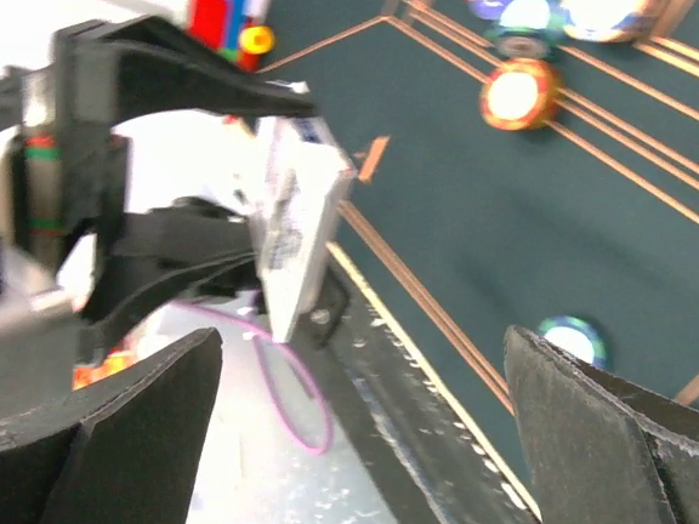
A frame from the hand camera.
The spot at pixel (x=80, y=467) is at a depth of 3.0 inches.
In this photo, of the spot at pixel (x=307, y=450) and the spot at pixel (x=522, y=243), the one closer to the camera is the spot at pixel (x=522, y=243).
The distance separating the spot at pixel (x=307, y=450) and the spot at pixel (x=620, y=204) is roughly 14.5 inches.
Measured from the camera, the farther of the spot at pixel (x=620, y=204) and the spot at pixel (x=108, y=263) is the spot at pixel (x=620, y=204).
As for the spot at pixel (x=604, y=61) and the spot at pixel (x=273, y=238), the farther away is the spot at pixel (x=604, y=61).
